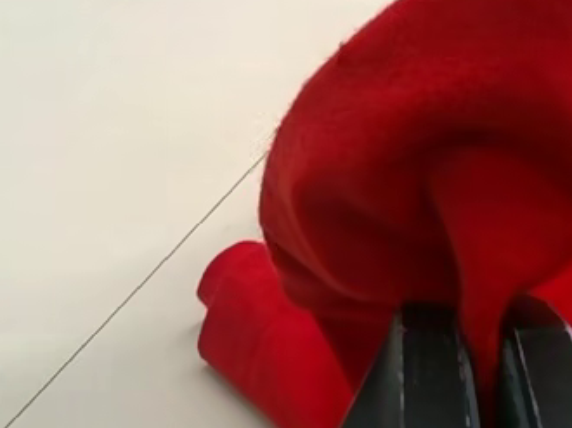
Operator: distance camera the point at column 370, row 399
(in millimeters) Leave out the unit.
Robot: 66
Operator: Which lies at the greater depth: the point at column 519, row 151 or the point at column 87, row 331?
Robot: point at column 87, row 331
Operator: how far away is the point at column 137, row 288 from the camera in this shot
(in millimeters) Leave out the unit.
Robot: 196
